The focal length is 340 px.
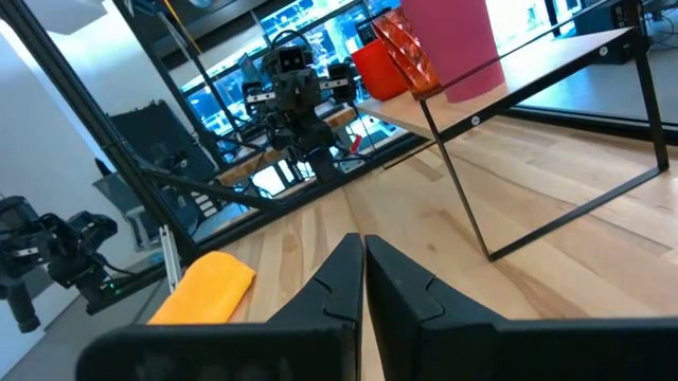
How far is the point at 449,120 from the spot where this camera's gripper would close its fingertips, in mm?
246

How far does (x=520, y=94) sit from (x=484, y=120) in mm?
39

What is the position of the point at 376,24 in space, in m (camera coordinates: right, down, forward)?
(0.053, -0.224, 0.466)

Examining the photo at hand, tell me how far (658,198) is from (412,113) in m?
0.250

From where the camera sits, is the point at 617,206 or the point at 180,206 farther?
the point at 180,206

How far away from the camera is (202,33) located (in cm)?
472.0

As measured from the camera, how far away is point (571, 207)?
1.188ft

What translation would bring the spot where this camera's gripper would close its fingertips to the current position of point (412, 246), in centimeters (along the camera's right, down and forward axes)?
(8.5, 5.4, 33.0)

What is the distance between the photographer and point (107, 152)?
68.5 cm

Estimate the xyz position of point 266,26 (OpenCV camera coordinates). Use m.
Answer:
(-0.989, -2.264, 4.783)

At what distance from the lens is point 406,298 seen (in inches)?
2.66

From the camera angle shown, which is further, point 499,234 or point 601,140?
point 601,140

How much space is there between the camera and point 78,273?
2.556ft

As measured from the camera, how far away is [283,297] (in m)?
0.477

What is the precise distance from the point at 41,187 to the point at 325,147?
13.260 ft

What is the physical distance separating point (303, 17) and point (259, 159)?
3732 mm

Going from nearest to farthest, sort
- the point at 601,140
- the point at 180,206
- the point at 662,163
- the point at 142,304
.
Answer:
the point at 662,163 < the point at 601,140 < the point at 142,304 < the point at 180,206

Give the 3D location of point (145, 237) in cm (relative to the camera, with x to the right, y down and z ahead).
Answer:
(-159.5, 40.2, 284.9)

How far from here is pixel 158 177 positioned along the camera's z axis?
0.730 m

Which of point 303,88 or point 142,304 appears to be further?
point 142,304

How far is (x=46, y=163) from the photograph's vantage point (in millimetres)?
3454

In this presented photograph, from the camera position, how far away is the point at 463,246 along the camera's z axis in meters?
0.393

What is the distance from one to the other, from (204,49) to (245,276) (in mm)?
5014

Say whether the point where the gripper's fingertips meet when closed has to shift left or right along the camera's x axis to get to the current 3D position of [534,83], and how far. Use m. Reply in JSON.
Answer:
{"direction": "right", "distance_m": 0.164}

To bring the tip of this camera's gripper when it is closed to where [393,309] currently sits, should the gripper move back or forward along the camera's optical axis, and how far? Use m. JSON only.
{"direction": "back", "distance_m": 0.033}

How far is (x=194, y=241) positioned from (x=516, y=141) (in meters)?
0.697

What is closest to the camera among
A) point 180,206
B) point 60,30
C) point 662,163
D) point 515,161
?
point 662,163
